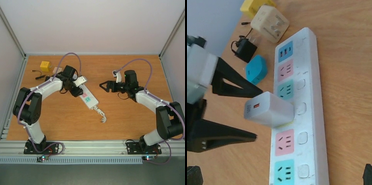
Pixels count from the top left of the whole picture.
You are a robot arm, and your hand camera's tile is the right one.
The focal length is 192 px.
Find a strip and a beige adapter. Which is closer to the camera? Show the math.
Strip: pixel (307, 109), depth ≈ 25.7 cm
Beige adapter: pixel (270, 23), depth ≈ 39.5 cm
Depths: 25.7 < 39.5
Closer to the camera: strip
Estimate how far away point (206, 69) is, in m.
0.169
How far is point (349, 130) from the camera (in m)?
0.239
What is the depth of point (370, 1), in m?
0.288
